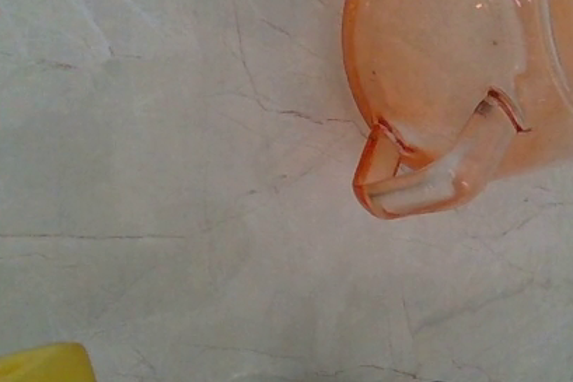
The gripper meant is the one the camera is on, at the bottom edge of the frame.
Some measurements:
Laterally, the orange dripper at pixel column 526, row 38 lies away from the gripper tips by 3.9 centimeters right.
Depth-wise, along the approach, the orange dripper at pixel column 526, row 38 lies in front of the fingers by 6.5 centimeters.
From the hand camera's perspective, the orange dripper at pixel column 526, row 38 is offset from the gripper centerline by 4.2 centimeters up.
